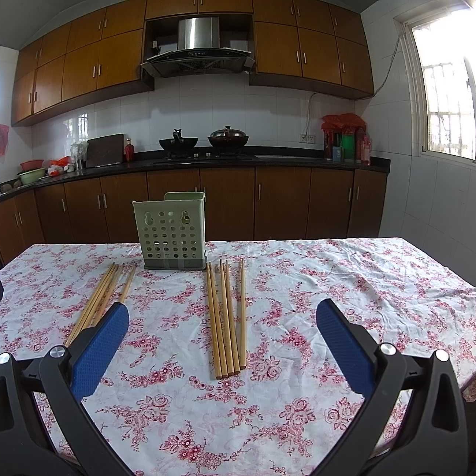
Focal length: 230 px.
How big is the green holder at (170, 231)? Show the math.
Physical size ≈ 15.8 cm
Edges: (168, 192), (171, 269)
Apparent size = sqrt((171 - 168)^2 + (269 - 192)^2) = 77 px
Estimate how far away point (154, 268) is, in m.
0.452
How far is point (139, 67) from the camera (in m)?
1.346
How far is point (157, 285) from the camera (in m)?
0.399
